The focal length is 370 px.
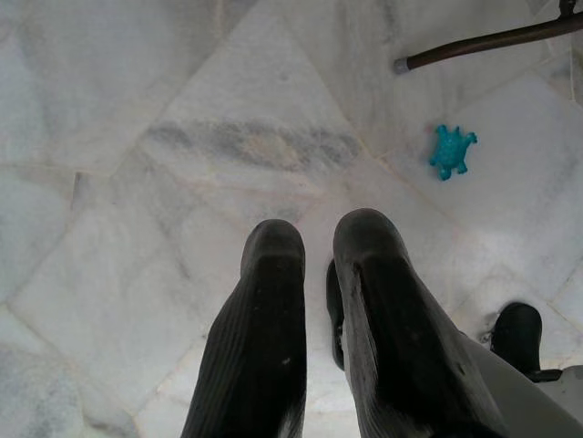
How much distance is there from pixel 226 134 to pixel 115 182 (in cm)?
22.1

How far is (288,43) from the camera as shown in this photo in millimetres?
654

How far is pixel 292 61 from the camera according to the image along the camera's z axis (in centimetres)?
65.3

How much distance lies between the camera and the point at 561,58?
2.073 ft

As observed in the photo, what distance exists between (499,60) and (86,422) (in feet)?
3.171

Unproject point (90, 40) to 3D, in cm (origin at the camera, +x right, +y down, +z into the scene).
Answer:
(-38.2, -33.5, 67.8)

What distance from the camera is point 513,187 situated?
63.2 centimetres

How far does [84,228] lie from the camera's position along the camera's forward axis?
26.30 inches

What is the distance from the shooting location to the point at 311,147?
64.8 centimetres

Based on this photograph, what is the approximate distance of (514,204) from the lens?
2.072 feet

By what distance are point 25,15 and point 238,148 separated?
0.481m

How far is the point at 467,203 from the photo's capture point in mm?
633

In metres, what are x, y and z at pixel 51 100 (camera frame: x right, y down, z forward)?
(-0.455, -0.223, 0.679)

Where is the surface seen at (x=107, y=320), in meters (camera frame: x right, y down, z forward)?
(-0.339, 0.179, 0.662)

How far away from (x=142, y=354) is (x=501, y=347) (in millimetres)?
613

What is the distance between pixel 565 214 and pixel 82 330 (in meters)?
0.872

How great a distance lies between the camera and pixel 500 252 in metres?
0.632

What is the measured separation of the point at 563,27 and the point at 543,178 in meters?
0.241
